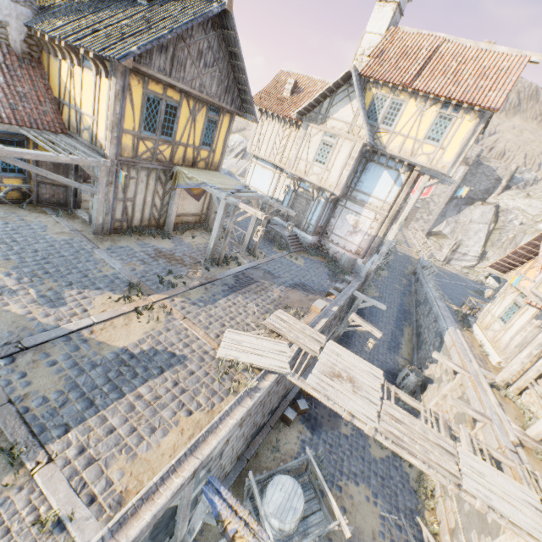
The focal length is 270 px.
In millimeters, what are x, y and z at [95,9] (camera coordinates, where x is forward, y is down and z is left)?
(9484, -9144, 6150)

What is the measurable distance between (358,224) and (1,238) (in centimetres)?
1632

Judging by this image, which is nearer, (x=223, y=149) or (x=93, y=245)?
(x=93, y=245)

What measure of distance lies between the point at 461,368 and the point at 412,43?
16367 mm

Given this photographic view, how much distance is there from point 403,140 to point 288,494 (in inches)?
625

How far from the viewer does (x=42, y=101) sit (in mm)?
9875

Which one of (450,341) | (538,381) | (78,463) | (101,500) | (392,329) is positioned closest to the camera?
(101,500)

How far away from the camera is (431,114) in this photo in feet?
44.1

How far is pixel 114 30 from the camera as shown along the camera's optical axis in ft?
27.5

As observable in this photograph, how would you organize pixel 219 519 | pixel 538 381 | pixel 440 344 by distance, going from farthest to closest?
pixel 440 344
pixel 538 381
pixel 219 519

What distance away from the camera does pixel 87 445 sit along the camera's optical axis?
4676 mm

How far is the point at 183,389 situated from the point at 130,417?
117 cm

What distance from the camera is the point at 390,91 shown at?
46.1 feet

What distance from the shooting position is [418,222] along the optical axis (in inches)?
1806

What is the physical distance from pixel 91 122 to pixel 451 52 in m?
17.1

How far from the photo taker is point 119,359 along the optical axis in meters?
6.30

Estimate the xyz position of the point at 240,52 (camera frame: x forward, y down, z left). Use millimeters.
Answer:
(10477, -8463, 1162)

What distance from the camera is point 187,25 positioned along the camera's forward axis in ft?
27.7

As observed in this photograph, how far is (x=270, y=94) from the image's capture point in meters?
19.0

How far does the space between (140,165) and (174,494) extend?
10395 mm

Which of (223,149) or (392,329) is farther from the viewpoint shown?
(392,329)

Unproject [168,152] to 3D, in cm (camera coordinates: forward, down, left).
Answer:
(1121, -492, 422)

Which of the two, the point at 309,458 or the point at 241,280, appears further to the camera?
the point at 241,280
